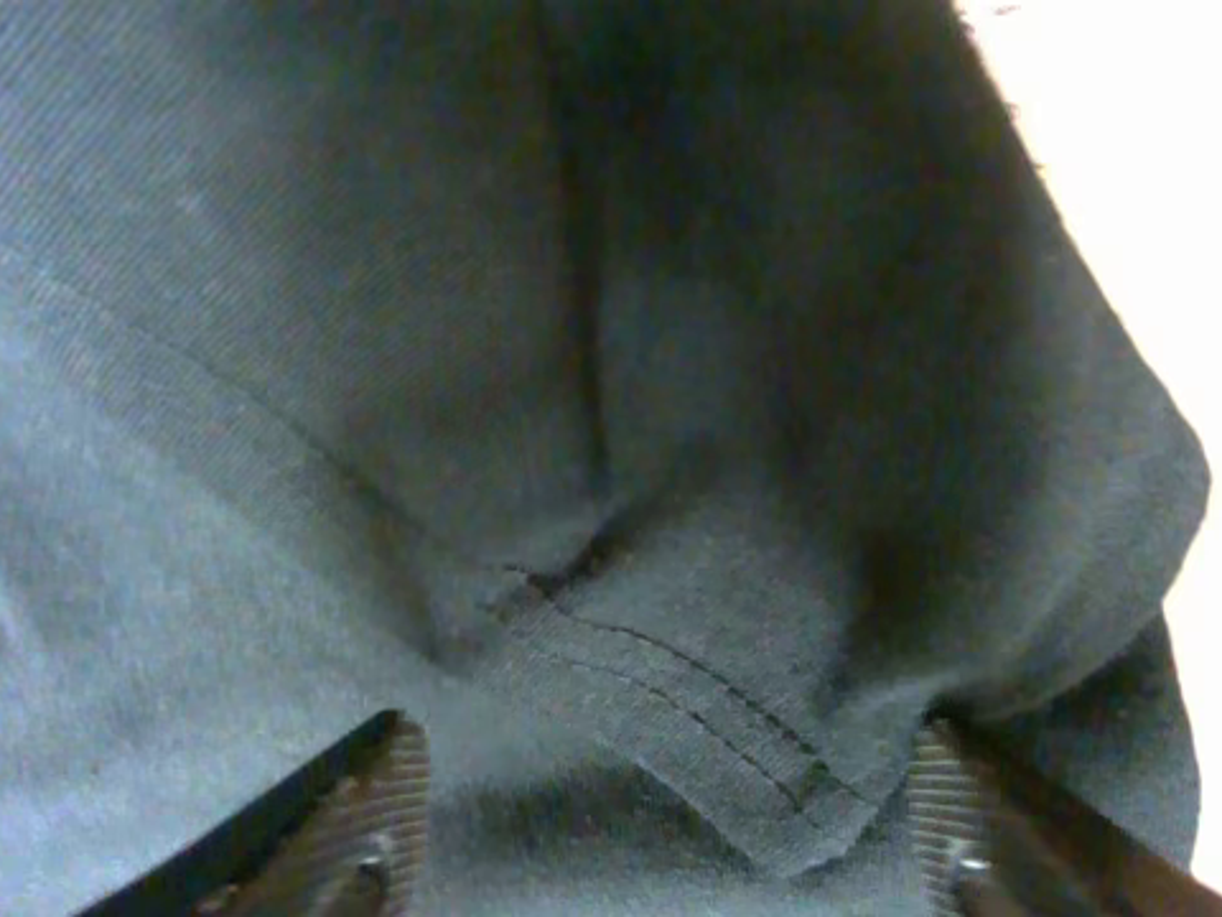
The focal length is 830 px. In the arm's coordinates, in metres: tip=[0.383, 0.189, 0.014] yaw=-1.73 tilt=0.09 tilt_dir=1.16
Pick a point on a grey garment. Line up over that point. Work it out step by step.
Grey garment: pixel (502, 368)
Where the gripper would land: (679, 655)
Offset right in the picture ≈ -0.022 m
Offset up in the picture ≈ 0.039 m
Picture right, in the arm's axes = (cos(yaw), sin(yaw)) = (cos(-1.73), sin(-1.73)) = (-0.159, -0.987)
Picture up, in the arm's axes = (-sin(yaw), cos(yaw)) = (0.987, -0.159)
Move = offset right · picture right + offset up · picture up = -0.022 · (-0.159, -0.987) + 0.039 · (0.987, -0.159) = (0.042, 0.016) m
Target = tip + move = (0.383, 0.189) + (0.042, 0.016) = (0.425, 0.205) m
Distance to move = √(0.042² + 0.016²) = 0.045 m
Lined up to begin with (within 0.02 m)? 0.045 ≥ 0.02, so no
